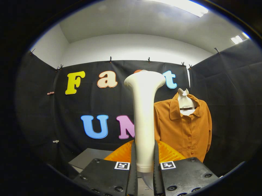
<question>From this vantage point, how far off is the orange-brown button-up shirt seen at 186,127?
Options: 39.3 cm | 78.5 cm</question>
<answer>39.3 cm</answer>
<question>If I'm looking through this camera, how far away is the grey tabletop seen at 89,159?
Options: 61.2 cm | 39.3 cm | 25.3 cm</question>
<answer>39.3 cm</answer>
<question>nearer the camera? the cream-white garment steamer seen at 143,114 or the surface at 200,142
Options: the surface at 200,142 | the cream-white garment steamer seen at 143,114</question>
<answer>the cream-white garment steamer seen at 143,114</answer>
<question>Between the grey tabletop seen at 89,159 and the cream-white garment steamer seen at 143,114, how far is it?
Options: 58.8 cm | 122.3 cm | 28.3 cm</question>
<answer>58.8 cm</answer>
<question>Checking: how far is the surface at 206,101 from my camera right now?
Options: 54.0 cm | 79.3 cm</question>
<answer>79.3 cm</answer>
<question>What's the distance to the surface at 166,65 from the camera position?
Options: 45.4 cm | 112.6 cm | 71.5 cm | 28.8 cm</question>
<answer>112.6 cm</answer>
